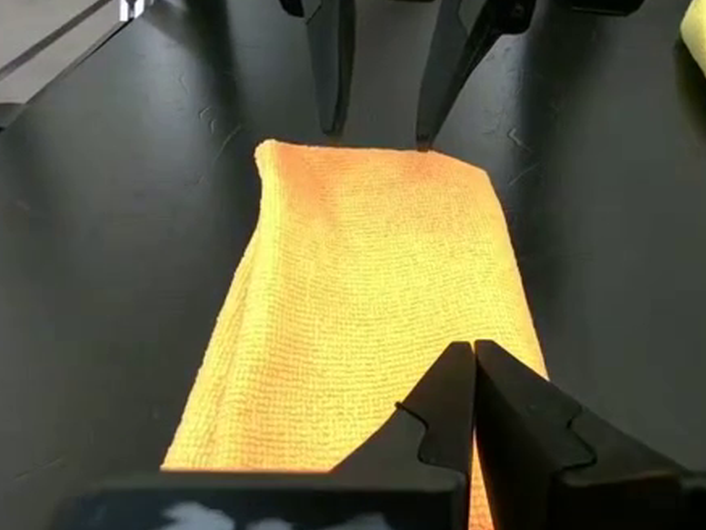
**Question:** How far from the camera would you say the spot at x=201, y=146 is? Answer in a sentence.
**Answer:** The spot at x=201, y=146 has a depth from the camera of 29.0 centimeters.

**Question:** Tell me the distance between the camera and the spot at x=330, y=44. Answer in a sentence.
**Answer:** The camera's distance to the spot at x=330, y=44 comes out to 17.4 centimeters.

**Question:** please estimate depth for the spot at x=275, y=448
Answer in a sentence.
**Answer:** The estimated depth of the spot at x=275, y=448 from the camera is 14.3 centimeters.

**Question:** please estimate depth for the spot at x=18, y=454
Answer in a sentence.
**Answer:** The camera sees the spot at x=18, y=454 at a depth of 17.5 centimeters.

**Question:** Report the depth value at the spot at x=73, y=398. Answer in a sentence.
**Answer:** Seen from the camera, the spot at x=73, y=398 lies at a depth of 18.8 centimeters.

**Question:** Guess how far the spot at x=215, y=225 is from the lens. Answer in a sentence.
**Answer:** The estimated depth of the spot at x=215, y=225 from the camera is 24.4 centimeters.

